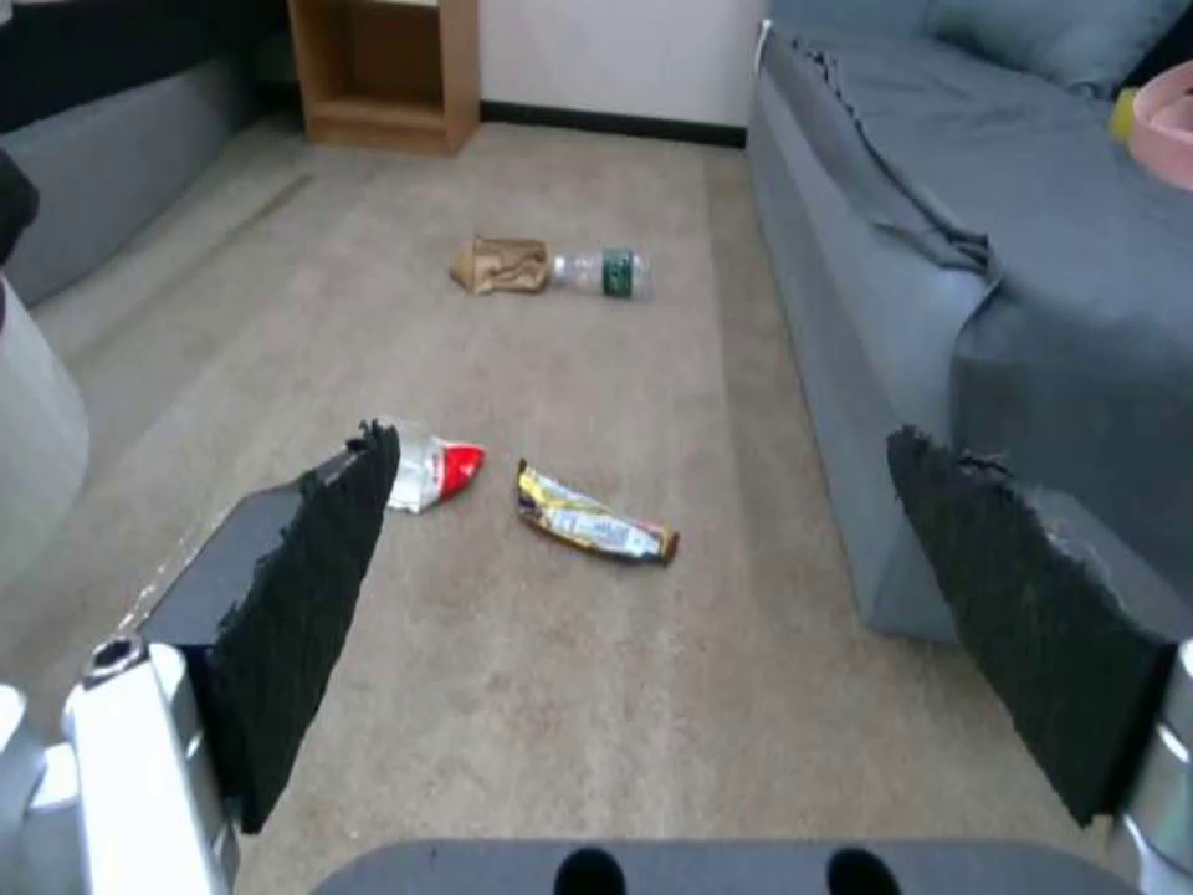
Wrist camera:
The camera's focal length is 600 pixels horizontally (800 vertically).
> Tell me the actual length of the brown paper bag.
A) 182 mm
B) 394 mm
A
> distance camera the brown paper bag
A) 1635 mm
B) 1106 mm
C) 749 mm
B
